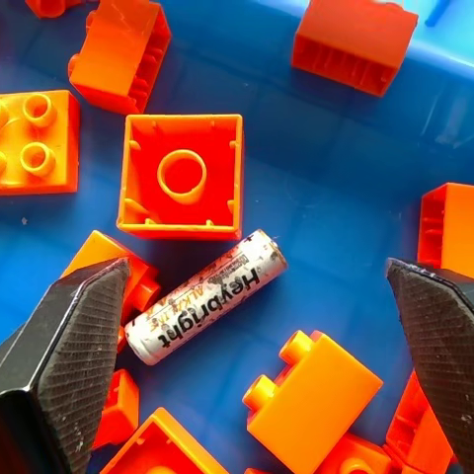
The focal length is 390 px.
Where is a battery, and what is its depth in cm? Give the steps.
Pixel: (206, 297)
Endpoints: (133, 350), (277, 245)
Apparent size = √((277 - 133)² + (350 - 245)²) = 178 px
Real size ≈ 5.1 cm
Depth = focal length × real size / apparent size = 390 × 5.1 / 178 = 11.2 cm
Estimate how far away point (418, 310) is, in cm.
8.8
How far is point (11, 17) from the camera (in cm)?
14.2
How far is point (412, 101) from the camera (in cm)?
13.3
